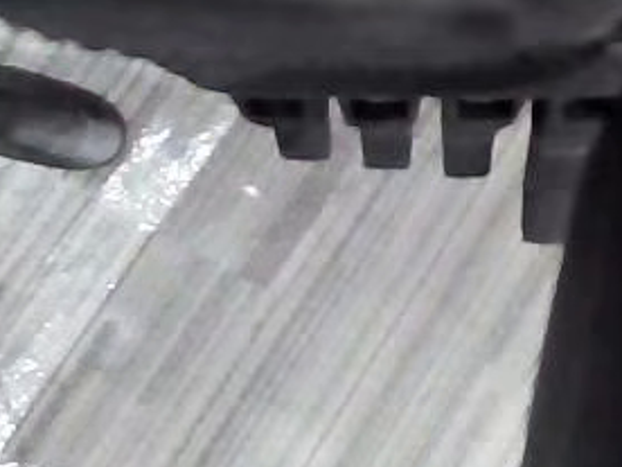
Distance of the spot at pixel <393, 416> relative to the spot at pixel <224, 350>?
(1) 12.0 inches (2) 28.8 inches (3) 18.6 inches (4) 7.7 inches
(4)
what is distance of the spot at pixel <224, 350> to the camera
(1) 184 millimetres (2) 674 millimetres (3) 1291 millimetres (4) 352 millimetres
(2)
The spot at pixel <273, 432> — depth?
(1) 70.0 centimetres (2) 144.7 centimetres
(1)
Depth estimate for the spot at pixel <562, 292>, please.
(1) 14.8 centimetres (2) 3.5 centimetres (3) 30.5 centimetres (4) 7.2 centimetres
(4)
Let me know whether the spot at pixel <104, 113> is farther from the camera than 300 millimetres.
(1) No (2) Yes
(2)
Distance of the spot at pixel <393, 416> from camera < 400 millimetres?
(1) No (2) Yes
(1)
